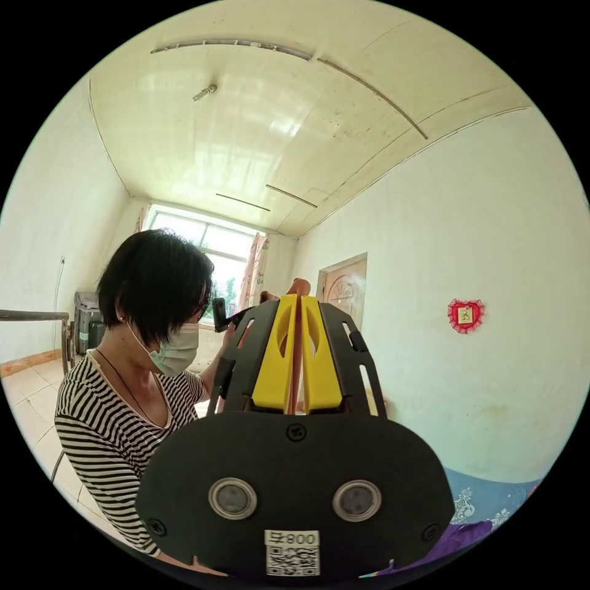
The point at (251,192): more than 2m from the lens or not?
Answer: Yes
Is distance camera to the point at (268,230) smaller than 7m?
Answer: Yes
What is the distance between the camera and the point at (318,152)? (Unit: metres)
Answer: 1.50m
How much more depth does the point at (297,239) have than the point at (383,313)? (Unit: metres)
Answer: 2.25m
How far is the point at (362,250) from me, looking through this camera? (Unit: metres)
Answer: 1.86m
